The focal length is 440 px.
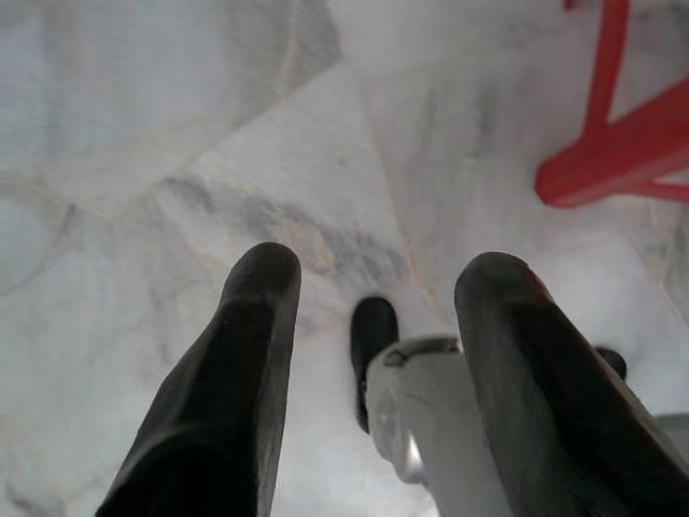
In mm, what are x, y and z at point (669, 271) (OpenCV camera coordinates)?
(483, 18, 640)

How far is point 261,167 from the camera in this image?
662 millimetres

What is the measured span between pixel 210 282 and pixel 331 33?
0.423 meters

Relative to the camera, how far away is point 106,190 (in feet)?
2.212

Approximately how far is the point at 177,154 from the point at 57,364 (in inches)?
14.86

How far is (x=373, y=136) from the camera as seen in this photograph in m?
0.655

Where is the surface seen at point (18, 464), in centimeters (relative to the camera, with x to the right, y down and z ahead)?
(-50.7, 31.9, 67.7)

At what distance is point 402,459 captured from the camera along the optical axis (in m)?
0.249

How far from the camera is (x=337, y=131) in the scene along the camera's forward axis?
65.7 cm

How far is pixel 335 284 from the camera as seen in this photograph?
2.144 feet

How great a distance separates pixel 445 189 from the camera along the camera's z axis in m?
0.649

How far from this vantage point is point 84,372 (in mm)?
675

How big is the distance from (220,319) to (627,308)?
723mm

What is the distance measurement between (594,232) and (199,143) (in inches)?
24.12

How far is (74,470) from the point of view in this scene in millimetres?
673

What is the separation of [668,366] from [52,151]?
99.6cm

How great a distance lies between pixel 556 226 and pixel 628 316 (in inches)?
6.73

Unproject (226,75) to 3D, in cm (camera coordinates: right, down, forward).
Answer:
(-18.2, -28.3, 66.6)
